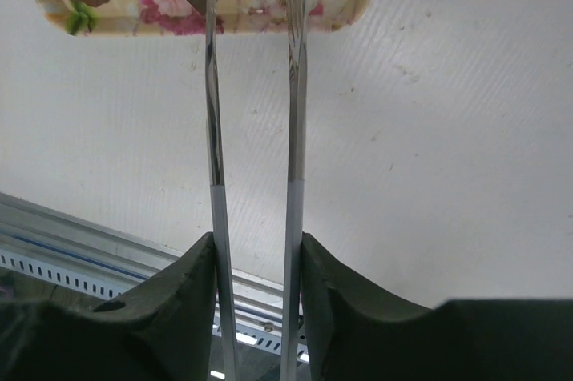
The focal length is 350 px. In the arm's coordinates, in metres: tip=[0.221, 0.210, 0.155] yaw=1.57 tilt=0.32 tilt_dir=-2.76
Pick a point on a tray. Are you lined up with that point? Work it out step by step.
Tray: at (88, 18)
Where the gripper would land: (284, 119)
Error right in the image ~ -0.133 m
Error up in the image ~ 0.071 m
Image right, in the arm's axes = (cos(yaw), sin(yaw)) = (cos(1.57), sin(1.57)) = (0.001, 1.000)
Image up, in the arm's axes = (-sin(yaw), cos(yaw)) = (-1.000, 0.001)
Move = error right * image right + error up * image up = -0.133 * (0.001, 1.000) + 0.071 * (-1.000, 0.001) = (-0.071, -0.133) m
Target = tip + move = (0.221, 0.210) + (-0.071, -0.133) = (0.150, 0.077) m
Distance to move = sqrt((-0.071)**2 + (-0.133)**2) = 0.151 m
Lined up (within 0.02 m)? 0.151 >= 0.02, so no
